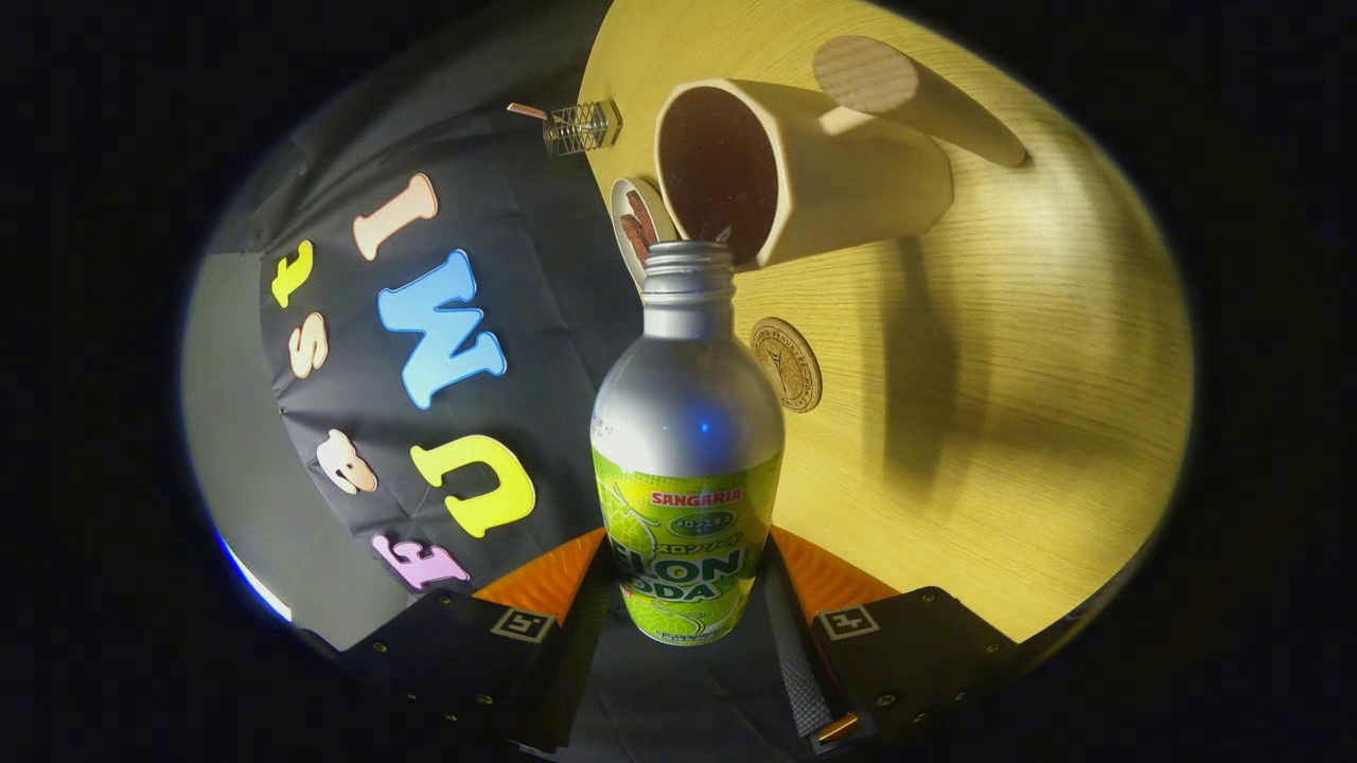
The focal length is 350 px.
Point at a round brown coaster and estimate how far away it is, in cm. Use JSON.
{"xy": [786, 364], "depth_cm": 31.7}
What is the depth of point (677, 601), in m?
0.108
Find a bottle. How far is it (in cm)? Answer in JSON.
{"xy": [687, 445], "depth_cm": 8.5}
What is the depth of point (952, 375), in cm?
16.3
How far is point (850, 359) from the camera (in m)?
0.239
